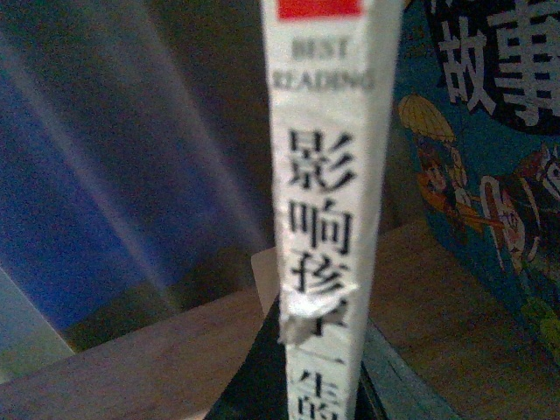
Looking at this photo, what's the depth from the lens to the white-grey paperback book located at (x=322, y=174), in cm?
4.4 cm
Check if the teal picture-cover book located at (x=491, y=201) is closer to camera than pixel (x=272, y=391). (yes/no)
no
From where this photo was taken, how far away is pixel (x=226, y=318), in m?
0.323 m
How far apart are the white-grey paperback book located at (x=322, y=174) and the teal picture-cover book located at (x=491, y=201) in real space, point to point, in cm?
15.2 cm
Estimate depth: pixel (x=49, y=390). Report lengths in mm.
339 mm
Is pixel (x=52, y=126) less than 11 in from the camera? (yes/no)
no
